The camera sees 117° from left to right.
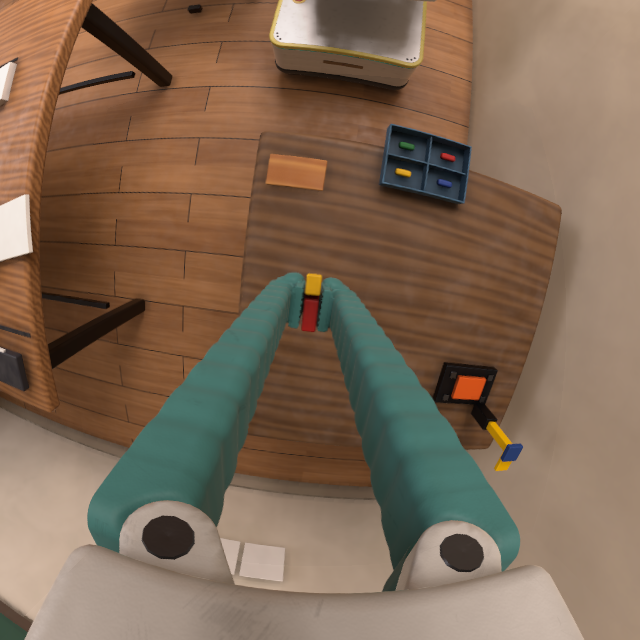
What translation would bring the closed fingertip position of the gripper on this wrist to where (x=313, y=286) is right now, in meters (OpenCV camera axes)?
(0.003, -0.010, -0.039)

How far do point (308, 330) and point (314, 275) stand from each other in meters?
0.051

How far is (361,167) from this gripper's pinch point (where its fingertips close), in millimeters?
274

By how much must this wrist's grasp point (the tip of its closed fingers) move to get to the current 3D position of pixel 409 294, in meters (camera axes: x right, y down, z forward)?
(0.159, -0.024, 0.208)

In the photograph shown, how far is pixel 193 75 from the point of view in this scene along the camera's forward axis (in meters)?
0.970

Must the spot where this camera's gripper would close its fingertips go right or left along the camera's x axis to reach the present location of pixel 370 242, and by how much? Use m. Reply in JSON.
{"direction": "right", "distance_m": 0.089}

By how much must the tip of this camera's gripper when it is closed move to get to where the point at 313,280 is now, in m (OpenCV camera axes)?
(0.004, -0.015, -0.041)

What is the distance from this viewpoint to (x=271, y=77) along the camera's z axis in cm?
99.4

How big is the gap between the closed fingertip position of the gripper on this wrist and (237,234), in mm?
997

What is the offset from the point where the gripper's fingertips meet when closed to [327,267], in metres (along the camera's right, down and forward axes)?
(0.021, -0.065, 0.193)

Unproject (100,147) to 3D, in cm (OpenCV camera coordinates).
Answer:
(-100.8, -79.2, 103.8)

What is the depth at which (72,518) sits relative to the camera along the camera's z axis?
94.5 centimetres

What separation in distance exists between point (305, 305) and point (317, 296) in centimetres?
1.4

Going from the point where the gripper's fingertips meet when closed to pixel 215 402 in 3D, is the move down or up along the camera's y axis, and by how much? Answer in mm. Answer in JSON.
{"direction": "down", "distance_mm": 43}

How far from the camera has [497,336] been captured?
0.537 metres

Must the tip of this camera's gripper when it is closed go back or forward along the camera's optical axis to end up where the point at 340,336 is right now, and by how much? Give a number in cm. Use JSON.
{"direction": "back", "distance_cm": 9.2}

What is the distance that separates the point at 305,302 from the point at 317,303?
0.010 m

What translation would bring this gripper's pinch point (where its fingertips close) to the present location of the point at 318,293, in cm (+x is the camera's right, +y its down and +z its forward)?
(0.8, -0.4, -3.7)

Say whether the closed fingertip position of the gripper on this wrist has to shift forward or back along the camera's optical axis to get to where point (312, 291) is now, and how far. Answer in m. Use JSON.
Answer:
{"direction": "back", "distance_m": 0.038}

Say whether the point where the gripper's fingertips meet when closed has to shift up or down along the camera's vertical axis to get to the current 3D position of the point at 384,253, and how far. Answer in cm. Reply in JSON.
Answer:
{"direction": "up", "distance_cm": 8.9}
